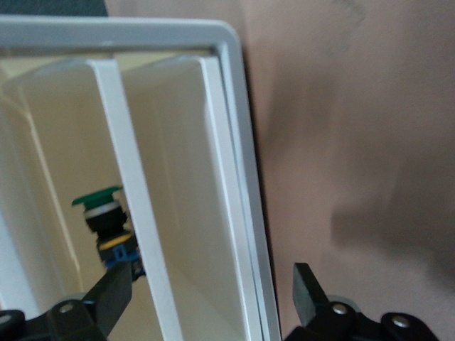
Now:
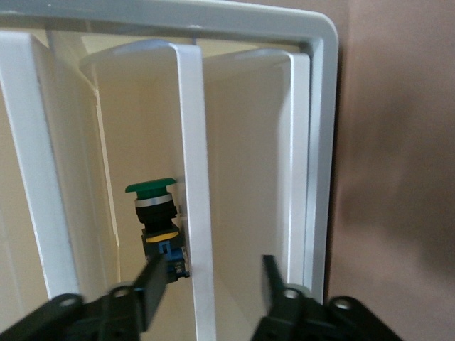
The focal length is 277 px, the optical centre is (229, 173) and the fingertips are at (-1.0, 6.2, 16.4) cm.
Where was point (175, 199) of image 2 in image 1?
[123, 205]
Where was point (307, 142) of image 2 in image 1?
[230, 135]
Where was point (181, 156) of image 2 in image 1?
[116, 160]
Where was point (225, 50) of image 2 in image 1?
[144, 60]
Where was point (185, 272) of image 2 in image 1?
[143, 270]
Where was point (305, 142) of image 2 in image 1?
[228, 136]
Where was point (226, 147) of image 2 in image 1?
[168, 152]
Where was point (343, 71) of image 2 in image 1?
[249, 68]
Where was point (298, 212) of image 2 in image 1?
[235, 199]
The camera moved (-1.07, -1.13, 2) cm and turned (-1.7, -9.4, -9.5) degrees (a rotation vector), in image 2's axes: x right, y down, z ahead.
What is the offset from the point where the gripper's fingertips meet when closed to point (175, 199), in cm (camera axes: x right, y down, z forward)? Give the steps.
In image 1: (123, 205)
Lens distortion: small
With the camera's turn undone = (123, 205) rotated by (1.7, 9.4, 9.5) degrees = (170, 182)
Shift in y = 182 - 199 = -17 px
Pixels from centre = 182 - 173 = 9 px
Depth = (focal length * move down - pixels from centre * move ahead) / shift = (277 * (-1.13) - 9 * 2) / (-17) = (-313.01 - 18) / (-17) = -331.01 / (-17) = 19.5 cm
Right of the camera = (x - centre x) * depth / focal length = (175 - 229) * 19.5 / 277 = -3.8 cm
Down from the camera = (y - centre y) * depth / focal length = (199 - 173) * 19.5 / 277 = 1.8 cm
From the fingertips = (right, down, depth) - fingertips = (-3.8, 1.8, 19.5) - (-1.0, 6.2, 16.4) = (-2.8, -4.4, 3.1) cm
Is that point where the fingertips would close? no
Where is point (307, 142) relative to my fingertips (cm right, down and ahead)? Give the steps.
In image 1: (230, 135)
Lens distortion: small
With the camera's turn undone = (230, 135) rotated by (1.7, 9.4, 9.5) degrees = (283, 130)
Shift in x = 283 - 307 = -24 px
Pixels from centre = 283 - 229 = 54 px
Depth = (focal length * move right - pixels from centre * move ahead) / shift = (277 * (-1.07) - 54 * 2) / (-24) = (-296.39 - 108) / (-24) = -404.39 / (-24) = 16.8 cm
Right of the camera = (x - centre x) * depth / focal length = (307 - 229) * 16.8 / 277 = 4.7 cm
Down from the camera = (y - centre y) * depth / focal length = (142 - 173) * 16.8 / 277 = -1.9 cm
From the fingertips = (right, down, depth) - fingertips = (4.7, -1.9, 16.8) - (-1.0, 6.2, 16.4) = (5.7, -8.1, 0.4) cm
Is that point where the fingertips would close? no
